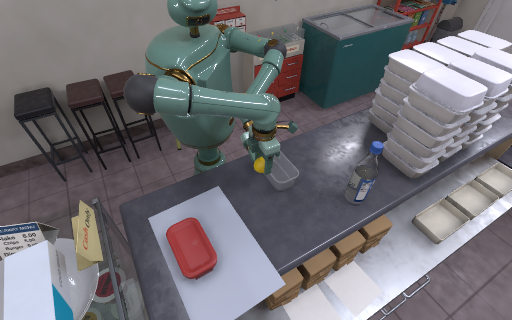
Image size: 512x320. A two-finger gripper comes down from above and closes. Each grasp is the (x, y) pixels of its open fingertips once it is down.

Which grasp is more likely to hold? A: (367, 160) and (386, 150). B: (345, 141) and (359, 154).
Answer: A

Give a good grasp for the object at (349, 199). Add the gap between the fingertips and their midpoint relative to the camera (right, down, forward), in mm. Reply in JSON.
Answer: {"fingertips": [[362, 150], [384, 159]], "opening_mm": 62, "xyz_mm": [321, -14, 745]}

